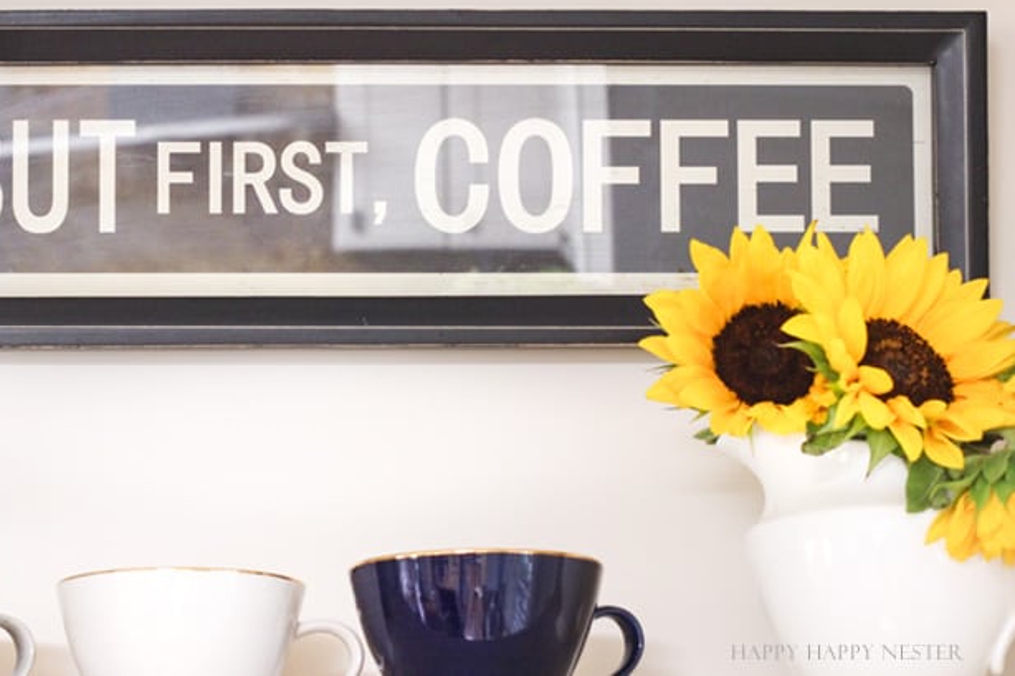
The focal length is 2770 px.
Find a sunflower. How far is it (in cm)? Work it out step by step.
Pixel: (736, 341)
Edges: (716, 248), (751, 428)
Span in pixels = √((751 − 716)² + (428 − 248)²) = 183 px
Real span ≈ 8.4 cm
Distance = focal length × real span / span in pixels = 2770 × 8.4 / 183 = 127.1 cm
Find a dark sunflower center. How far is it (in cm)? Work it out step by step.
Pixel: (761, 356)
Edges: (736, 313), (789, 402)
Span in pixels = √((789 − 736)² + (402 − 313)²) = 104 px
Real span ≈ 4.7 cm
Distance = focal length × real span / span in pixels = 2770 × 4.7 / 104 = 125.2 cm
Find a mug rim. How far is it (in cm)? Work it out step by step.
Pixel: (471, 551)
Edges: (352, 567), (597, 561)
Span in pixels = √((597 − 352)² + (567 − 561)²) = 245 px
Real span ≈ 11.0 cm
Distance = focal length × real span / span in pixels = 2770 × 11.0 / 245 = 124.4 cm
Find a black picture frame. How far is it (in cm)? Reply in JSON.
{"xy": [356, 43], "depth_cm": 142.8}
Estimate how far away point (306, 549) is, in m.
1.403
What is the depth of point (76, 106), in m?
1.431
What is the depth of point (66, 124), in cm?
143.0
